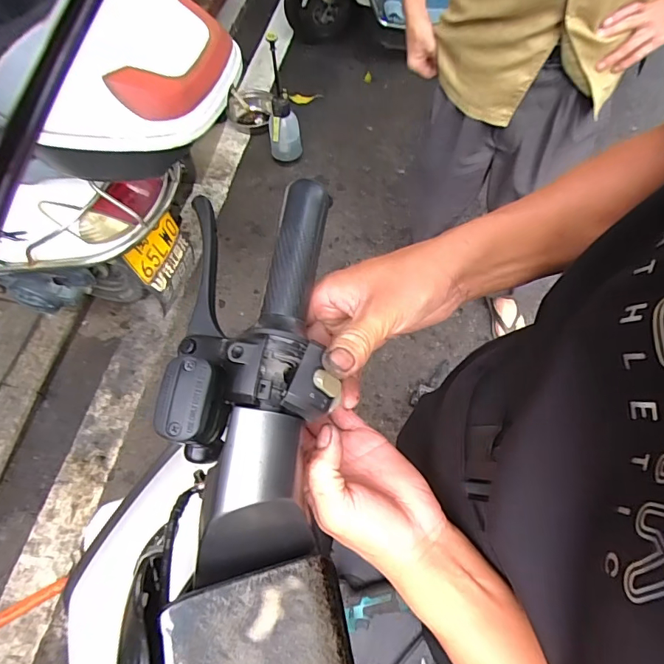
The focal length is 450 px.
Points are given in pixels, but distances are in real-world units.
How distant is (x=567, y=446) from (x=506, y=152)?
2.856 feet

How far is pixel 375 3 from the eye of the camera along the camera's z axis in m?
1.875

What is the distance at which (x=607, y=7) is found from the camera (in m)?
0.698

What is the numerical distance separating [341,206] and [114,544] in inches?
57.39

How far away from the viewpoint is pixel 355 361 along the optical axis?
28.1 centimetres

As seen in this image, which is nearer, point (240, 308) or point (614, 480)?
point (614, 480)

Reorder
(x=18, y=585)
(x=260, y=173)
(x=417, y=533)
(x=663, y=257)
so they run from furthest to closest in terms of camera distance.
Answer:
(x=260, y=173) > (x=18, y=585) > (x=417, y=533) > (x=663, y=257)

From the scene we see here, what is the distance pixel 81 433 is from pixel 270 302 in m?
1.317

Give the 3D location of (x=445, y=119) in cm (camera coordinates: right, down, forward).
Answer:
(23.2, -43.6, 92.1)

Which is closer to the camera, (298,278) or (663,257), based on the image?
(663,257)

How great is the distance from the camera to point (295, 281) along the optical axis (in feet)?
0.991

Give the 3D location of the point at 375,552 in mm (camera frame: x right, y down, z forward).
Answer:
(28, 145, 296)

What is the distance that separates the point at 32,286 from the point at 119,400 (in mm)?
410

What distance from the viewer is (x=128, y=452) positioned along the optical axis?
1.327 metres

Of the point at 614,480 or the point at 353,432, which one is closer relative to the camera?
the point at 614,480

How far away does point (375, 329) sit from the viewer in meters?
0.290

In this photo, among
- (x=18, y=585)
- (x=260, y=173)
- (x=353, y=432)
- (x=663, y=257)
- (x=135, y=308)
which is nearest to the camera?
(x=663, y=257)

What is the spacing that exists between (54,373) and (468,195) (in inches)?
52.64

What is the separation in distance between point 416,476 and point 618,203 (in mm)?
248

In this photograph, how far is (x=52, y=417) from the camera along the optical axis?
4.530ft

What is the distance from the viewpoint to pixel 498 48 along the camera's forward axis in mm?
774

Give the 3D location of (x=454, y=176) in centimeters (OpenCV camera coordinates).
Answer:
(27.6, -34.9, 100.9)

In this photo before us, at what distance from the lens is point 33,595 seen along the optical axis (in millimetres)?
1144
